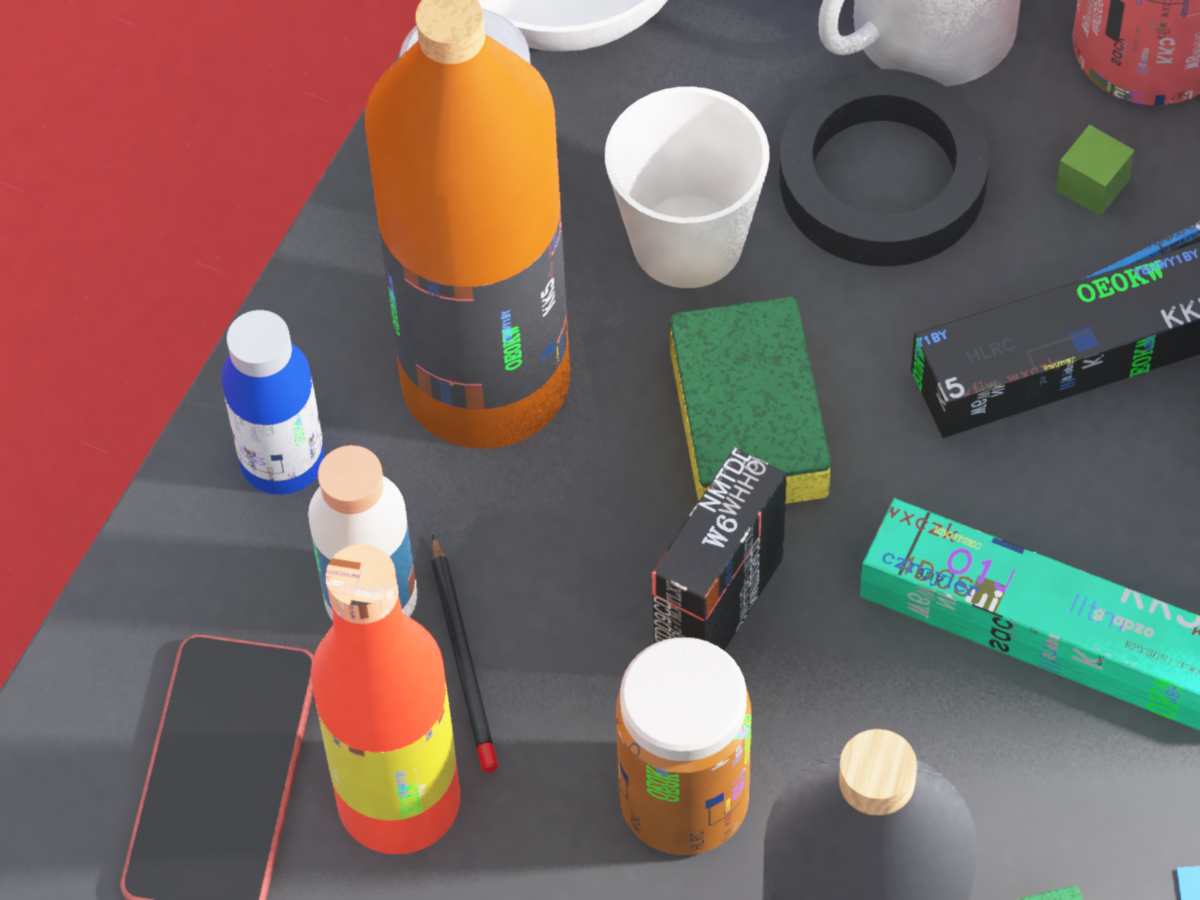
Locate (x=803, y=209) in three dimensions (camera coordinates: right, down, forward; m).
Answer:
(0.106, -0.126, 1.942)

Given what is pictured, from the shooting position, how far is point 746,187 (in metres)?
1.930

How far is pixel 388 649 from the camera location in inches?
64.51

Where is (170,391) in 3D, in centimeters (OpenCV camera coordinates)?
(-31.0, -4.2, 267.9)

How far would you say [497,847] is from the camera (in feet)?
5.875

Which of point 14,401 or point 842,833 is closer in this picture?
point 842,833

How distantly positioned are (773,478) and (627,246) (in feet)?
0.730

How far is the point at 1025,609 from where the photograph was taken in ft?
5.924

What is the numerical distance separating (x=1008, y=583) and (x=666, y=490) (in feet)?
0.612

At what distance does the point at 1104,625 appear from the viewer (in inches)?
70.88

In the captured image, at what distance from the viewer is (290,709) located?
1821 millimetres

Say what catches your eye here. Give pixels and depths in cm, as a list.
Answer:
- jar (683, 746): 168.3 cm
- sponge (750, 393): 187.3 cm

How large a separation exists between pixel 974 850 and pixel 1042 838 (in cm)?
26.4

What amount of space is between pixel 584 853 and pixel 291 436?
25.5cm

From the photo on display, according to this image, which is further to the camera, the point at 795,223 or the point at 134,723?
the point at 795,223

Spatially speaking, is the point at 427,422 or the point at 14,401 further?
the point at 14,401

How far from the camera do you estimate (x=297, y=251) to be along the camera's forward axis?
196.3 centimetres

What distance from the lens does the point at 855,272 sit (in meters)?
1.948
